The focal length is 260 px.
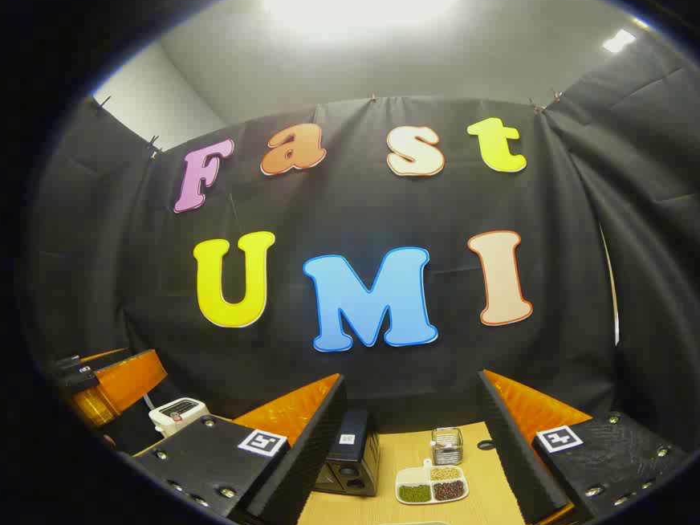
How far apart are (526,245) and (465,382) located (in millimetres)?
486

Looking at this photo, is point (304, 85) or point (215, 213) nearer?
point (215, 213)

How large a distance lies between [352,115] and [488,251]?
0.697 meters

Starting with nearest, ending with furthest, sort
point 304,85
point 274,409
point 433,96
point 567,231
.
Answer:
point 274,409 → point 567,231 → point 433,96 → point 304,85

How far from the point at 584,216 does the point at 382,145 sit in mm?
700

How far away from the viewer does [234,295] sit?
0.729m

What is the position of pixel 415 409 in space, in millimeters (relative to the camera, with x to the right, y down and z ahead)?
(162, 477, 600)

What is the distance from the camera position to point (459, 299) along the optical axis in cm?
62.3

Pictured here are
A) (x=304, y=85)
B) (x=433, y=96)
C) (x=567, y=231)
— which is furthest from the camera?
(x=304, y=85)

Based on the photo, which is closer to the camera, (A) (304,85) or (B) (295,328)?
(B) (295,328)

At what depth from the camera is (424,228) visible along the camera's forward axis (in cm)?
66.8

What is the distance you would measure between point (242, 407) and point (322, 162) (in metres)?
0.936

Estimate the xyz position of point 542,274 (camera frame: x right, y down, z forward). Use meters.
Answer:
(0.545, 0.038, 0.583)

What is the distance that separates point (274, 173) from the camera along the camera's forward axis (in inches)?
30.31

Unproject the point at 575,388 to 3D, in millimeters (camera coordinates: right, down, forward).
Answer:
(677, 461, 473)

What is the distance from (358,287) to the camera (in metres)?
0.671

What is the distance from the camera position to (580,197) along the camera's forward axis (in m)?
0.541

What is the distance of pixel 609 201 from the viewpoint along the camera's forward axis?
1.461 ft

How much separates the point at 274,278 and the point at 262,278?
0.133 ft

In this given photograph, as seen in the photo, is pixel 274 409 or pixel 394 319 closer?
pixel 274 409

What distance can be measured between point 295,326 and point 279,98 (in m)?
1.792

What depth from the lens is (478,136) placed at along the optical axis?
68.7 centimetres

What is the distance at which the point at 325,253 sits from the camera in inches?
27.57
